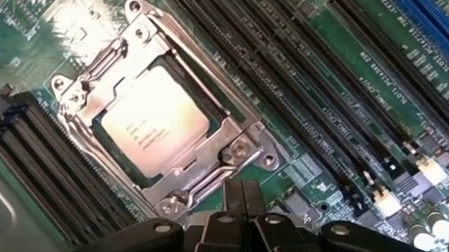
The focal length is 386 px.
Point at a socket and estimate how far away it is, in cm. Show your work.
Pixel: (162, 126)
Edge pixels: (105, 172), (219, 68)
Size in the image = sqrt((219 - 105)^2 + (172 - 68)^2) = 154 px
Actual size: about 7.7 cm
Distance from the camera = focal length * actual size / size in the image = 386 * 7.7 / 154 = 19.3 cm
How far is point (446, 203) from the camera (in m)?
0.161
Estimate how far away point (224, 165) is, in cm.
17.5
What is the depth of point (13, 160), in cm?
20.1
